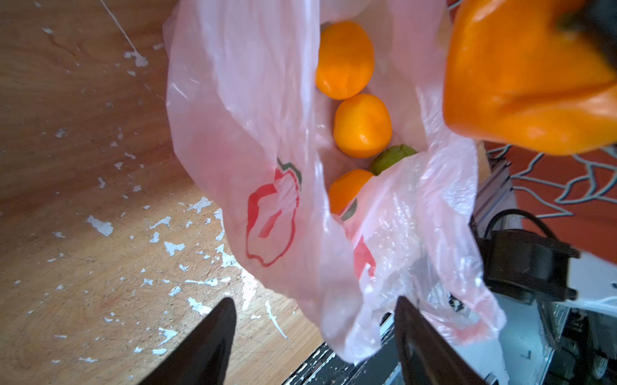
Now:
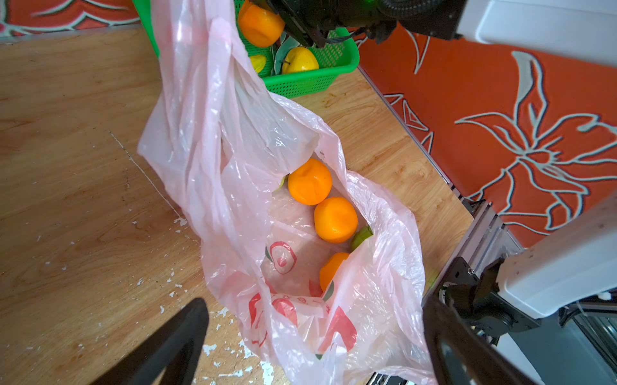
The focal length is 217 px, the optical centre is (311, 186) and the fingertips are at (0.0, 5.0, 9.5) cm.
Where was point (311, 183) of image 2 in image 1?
[348, 63]
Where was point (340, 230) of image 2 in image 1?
[370, 140]
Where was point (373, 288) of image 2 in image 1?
[400, 219]
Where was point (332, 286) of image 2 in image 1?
[354, 205]
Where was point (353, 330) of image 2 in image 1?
[372, 262]
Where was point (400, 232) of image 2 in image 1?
[463, 155]
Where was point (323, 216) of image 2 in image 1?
[351, 116]
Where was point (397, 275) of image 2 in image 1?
[448, 207]
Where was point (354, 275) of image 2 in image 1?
[384, 198]
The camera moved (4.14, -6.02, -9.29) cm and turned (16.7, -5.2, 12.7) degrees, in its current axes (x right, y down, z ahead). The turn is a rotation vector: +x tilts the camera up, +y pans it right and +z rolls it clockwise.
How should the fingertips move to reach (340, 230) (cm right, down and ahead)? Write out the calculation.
Match in image 1: (370, 140)
Lens distortion: small
Corrected for the turn = (370, 140) rotated by (-16.7, 5.2, -12.7) degrees = (385, 189)
Parallax in x = 385 - 340 = 45 px
Pixels from centre = 385 - 311 = 74 px
Depth = (focal length * move right - pixels from centre * move ahead) / parallax = (217 * 4.14 - 74 * (-9.29)) / 45 = (898.38 - (-687.46)) / 45 = 1585.84 / 45 = 35.2 cm
Right of the camera ≈ 4.8 cm
Down from the camera ≈ 6.7 cm
Offset = (right, down, depth) - fingertips = (4.8, 6.7, 35.2) - (0.0, 5.0, 9.5) = (4.8, 1.7, 25.7) cm
Would the fingertips close on that exact spot? no
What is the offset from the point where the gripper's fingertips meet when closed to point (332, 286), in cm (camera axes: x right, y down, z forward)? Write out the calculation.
Match in image 1: (354, 205)
Lens distortion: small
Corrected for the turn = (354, 205) rotated by (-16.7, 5.2, -12.7) degrees = (389, 260)
Parallax in x = 389 - 332 = 57 px
Pixels from centre = 389 - 311 = 78 px
Depth = (focal length * move right - pixels from centre * move ahead) / parallax = (217 * 4.14 - 78 * (-9.29)) / 57 = (898.38 - (-724.62)) / 57 = 1623 / 57 = 28.5 cm
Right of the camera ≈ 2.7 cm
Down from the camera ≈ 12.3 cm
Offset = (right, down, depth) - fingertips = (2.7, 12.3, 28.5) - (0.0, 5.0, 9.5) = (2.7, 7.3, 19.0) cm
Would the fingertips close on that exact spot? no
